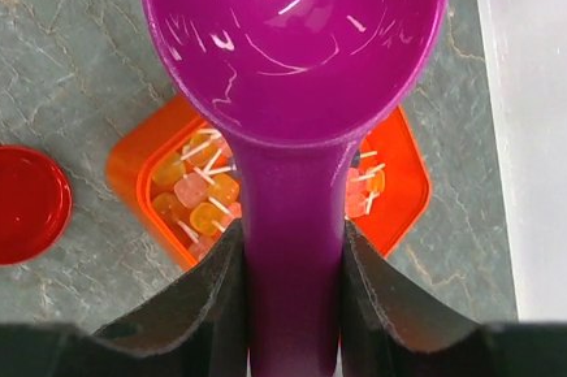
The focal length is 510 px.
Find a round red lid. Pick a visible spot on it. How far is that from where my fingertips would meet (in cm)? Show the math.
Where the fingertips would meet: pixel (295, 232), depth: about 14.9 cm
Round red lid: pixel (1, 204), depth: about 27.1 cm
Forward = object depth - fingertip depth = 27.1 - 14.9 = 12.2 cm
Right of the fingertips: about -16.0 cm
Down from the fingertips: about 0.3 cm
Straight-line distance = sqrt(forward^2 + right^2 + down^2) = sqrt(12.2^2 + (-16.0)^2 + 0.3^2) = 20.1 cm
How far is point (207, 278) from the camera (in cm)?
9.8
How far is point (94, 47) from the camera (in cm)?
28.9
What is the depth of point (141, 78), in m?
0.310
